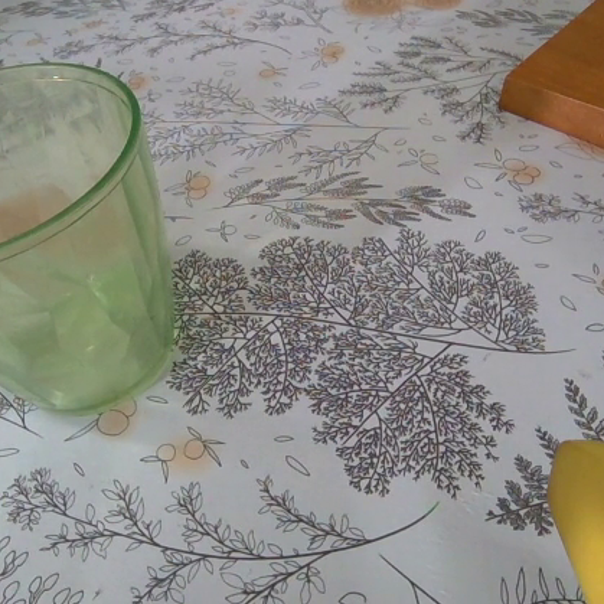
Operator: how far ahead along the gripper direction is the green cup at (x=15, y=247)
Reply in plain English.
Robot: In the gripper's forward direction, the gap from the tips to the green cup at (x=15, y=247) measures 3.9 cm.
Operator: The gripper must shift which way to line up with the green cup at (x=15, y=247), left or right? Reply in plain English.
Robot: The green cup at (x=15, y=247) lies to the gripper's left.
